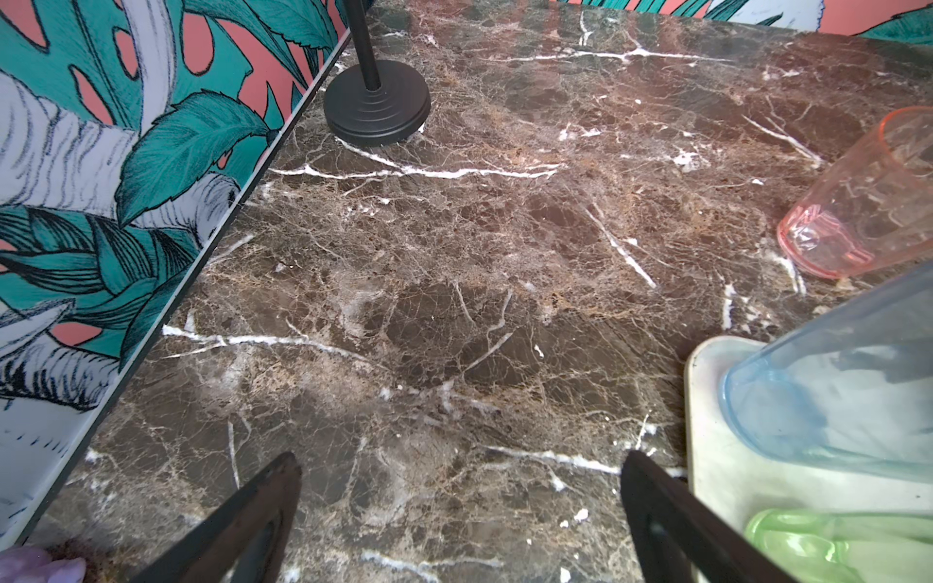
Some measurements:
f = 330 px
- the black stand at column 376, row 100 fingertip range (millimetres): 341
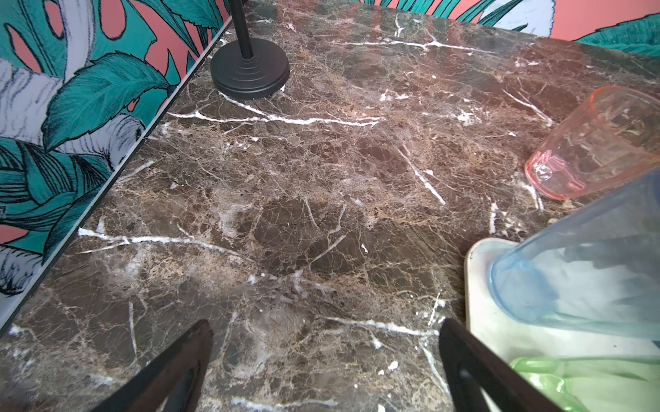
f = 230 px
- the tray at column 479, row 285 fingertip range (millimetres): 200
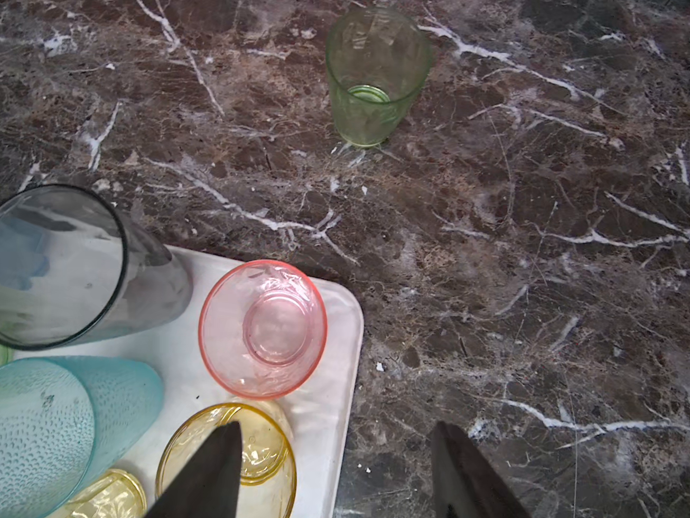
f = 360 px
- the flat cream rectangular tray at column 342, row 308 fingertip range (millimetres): 232
